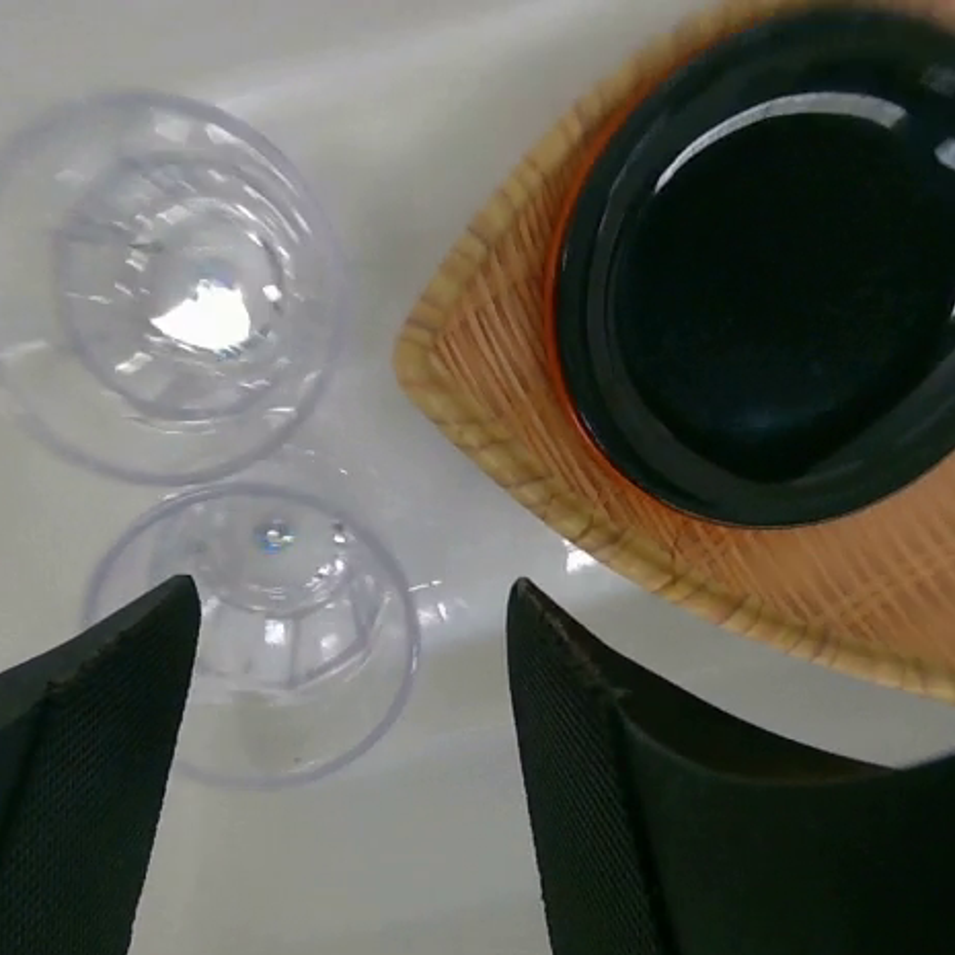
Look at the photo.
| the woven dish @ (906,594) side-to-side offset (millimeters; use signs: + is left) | -179 |
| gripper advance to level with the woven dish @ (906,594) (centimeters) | 6.3 |
